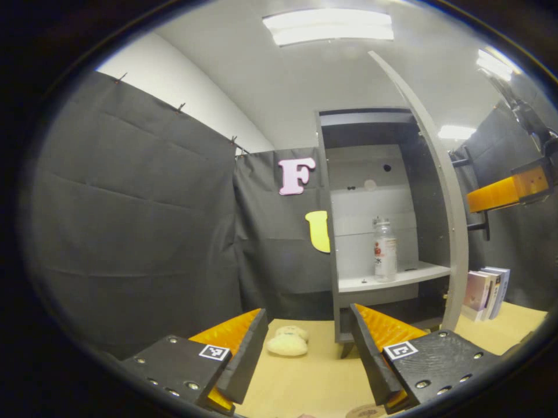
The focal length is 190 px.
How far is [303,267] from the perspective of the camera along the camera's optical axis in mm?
1157

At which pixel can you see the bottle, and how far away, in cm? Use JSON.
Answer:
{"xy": [385, 251], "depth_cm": 46.3}

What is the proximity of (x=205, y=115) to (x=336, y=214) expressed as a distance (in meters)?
2.073

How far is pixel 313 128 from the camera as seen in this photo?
3.167 metres

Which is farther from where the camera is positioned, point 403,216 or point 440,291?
point 403,216

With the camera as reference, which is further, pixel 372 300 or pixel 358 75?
pixel 358 75

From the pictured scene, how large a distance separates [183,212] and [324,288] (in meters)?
1.033

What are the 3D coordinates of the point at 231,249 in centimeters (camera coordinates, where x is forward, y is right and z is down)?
(130.4, -35.7, 33.3)

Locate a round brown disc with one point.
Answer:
(363, 411)

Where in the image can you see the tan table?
(308, 383)

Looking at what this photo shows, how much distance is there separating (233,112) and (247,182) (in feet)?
5.982

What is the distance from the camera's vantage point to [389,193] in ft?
2.480

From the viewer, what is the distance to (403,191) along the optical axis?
0.732 m

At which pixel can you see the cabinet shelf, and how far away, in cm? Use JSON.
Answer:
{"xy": [395, 277], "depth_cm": 45.2}

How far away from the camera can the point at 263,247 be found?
1.283 metres

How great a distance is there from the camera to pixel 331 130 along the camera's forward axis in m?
0.678

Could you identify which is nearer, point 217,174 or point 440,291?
point 440,291

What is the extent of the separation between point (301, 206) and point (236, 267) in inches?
27.53

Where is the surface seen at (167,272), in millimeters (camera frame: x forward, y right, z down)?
(809, -605, 376)

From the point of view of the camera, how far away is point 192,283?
0.910 meters

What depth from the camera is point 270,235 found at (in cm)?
131.2
